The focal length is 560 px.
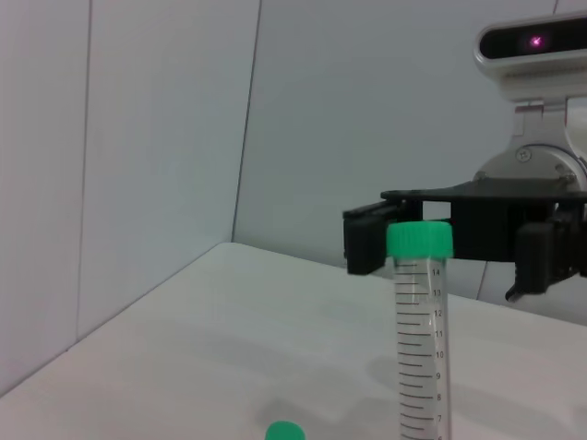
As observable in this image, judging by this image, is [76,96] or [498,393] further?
[498,393]

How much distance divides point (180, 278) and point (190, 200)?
9.7 cm

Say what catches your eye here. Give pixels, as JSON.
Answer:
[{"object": "test tube", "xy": [418, 330]}]

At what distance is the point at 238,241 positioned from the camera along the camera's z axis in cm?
88.5

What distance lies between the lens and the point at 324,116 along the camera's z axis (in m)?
0.807

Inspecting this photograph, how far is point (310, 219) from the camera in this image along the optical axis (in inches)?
33.23

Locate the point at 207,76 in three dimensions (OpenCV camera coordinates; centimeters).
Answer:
(-10.3, -17.2, 67.2)

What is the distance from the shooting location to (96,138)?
0.485 meters

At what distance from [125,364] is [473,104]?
53.7 cm

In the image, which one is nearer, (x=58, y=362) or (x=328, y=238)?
(x=58, y=362)

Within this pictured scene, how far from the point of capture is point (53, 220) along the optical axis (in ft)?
1.481

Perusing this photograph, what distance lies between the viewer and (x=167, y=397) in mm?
465

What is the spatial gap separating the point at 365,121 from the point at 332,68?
8.6 cm

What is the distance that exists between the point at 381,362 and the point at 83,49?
400mm

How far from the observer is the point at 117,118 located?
51.0 centimetres

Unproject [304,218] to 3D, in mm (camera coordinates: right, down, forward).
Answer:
(16, -3, 847)

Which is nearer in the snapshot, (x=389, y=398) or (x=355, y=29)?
(x=389, y=398)

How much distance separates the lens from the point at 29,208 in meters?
0.423
